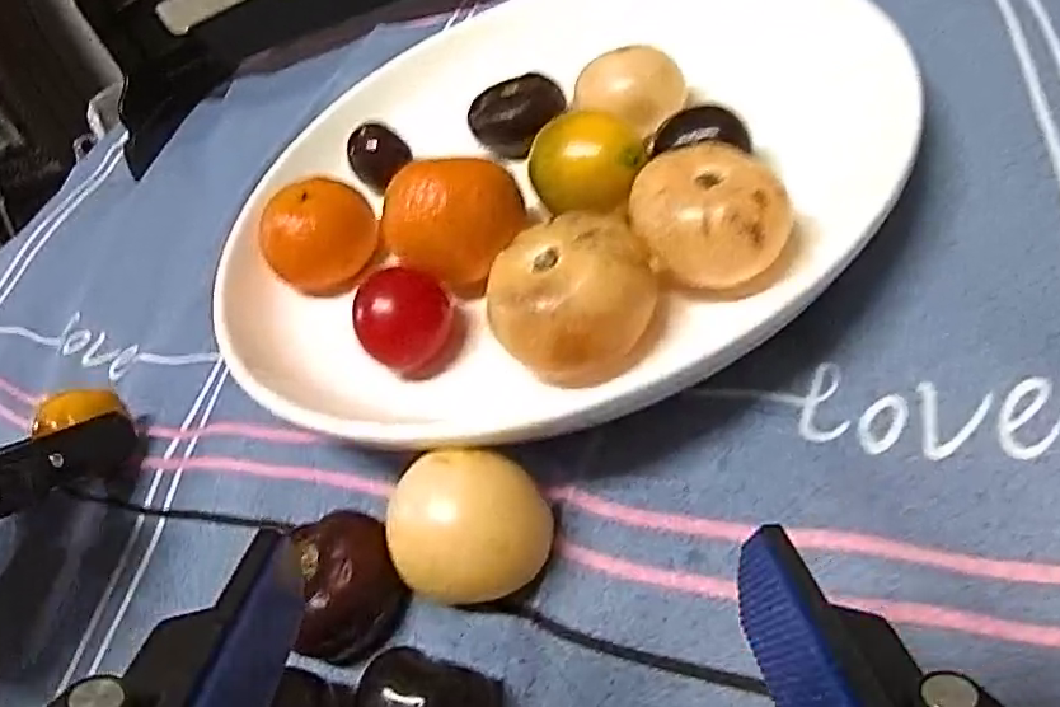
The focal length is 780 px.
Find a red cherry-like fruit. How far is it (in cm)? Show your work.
Pixel: (404, 315)
Opposite edges: (357, 291), (447, 345)
Apparent size = √((447 - 357)² + (345 - 291)²) = 105 px
Physical size ≈ 3.1 cm
Depth = focal length × physical size / apparent size = 780 × 3.1 / 105 = 23.0 cm
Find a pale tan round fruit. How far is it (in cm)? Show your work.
Pixel: (468, 521)
Opposite edges: (387, 527), (553, 527)
Apparent size = 553 - 387 = 166 px
Physical size ≈ 3.9 cm
Depth = focal length × physical size / apparent size = 780 × 3.9 / 166 = 18.3 cm
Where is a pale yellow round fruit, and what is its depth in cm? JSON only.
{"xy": [637, 80], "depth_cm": 26.4}
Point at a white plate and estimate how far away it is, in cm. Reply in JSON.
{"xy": [764, 40], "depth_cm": 27.5}
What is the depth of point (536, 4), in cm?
34.1
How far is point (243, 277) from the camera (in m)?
0.280
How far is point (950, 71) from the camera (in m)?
0.231
